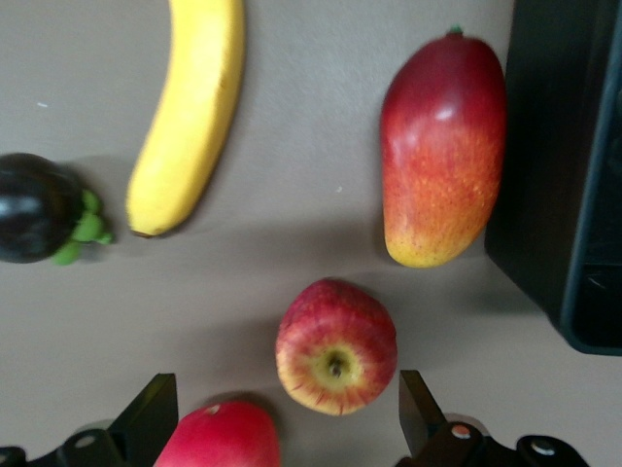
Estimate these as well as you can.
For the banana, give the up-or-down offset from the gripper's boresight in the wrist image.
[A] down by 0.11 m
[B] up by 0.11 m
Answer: B
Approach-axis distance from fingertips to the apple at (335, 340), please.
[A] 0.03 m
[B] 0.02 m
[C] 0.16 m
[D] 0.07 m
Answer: A
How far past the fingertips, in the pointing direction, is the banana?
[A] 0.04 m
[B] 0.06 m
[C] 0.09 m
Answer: A
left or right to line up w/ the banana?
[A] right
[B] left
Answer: B
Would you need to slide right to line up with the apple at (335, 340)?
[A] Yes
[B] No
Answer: A
